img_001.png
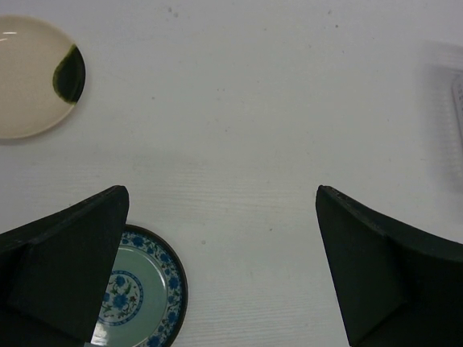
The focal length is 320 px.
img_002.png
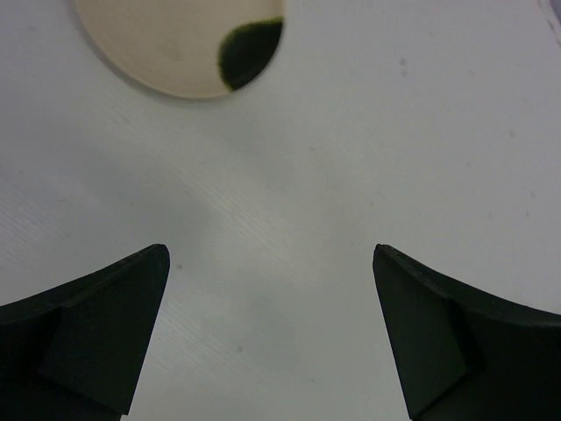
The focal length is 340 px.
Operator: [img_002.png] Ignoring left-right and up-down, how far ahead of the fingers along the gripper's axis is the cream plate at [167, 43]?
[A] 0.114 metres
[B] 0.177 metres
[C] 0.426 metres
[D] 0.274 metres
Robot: B
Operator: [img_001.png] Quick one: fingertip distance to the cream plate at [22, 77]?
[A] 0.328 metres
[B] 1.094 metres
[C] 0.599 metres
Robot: A
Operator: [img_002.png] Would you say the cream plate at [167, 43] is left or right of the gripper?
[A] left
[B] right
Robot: A
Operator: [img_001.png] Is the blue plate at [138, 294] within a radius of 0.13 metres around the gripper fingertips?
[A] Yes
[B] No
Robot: B
